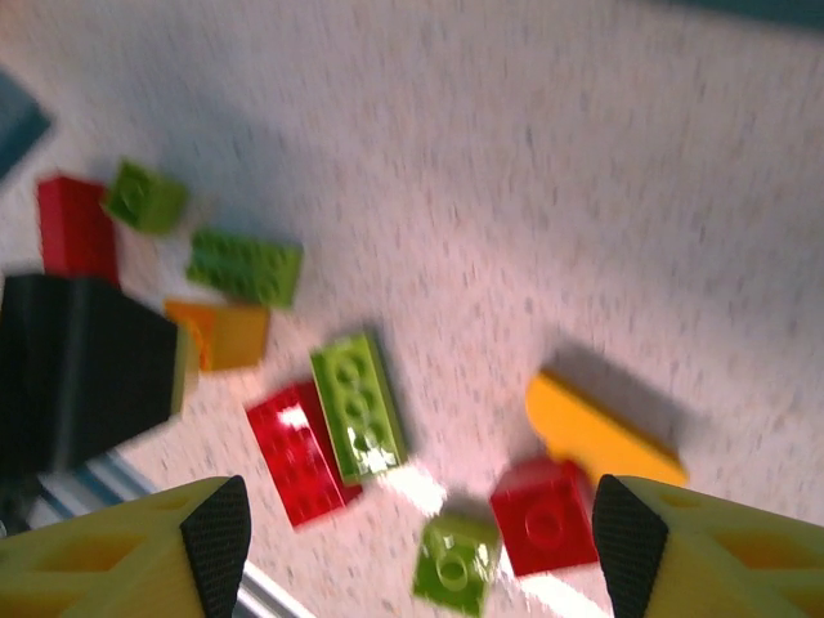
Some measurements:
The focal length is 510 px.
If the red lego brick near column 542, row 496 slid straight toward the gripper, which way would it move across this image, left or right?

left

To put a marker next to the red lego brick near column 542, row 496 on the side nearest the small green studded brick near column 147, row 200, should it go on the left or right of the red lego brick near column 542, row 496 in the photo?

left

If a pan meant to centre the small green studded brick near column 147, row 200 went the right way but far too far, which edge of the view would the small green studded brick near column 147, row 200 drift toward, right or left?

right

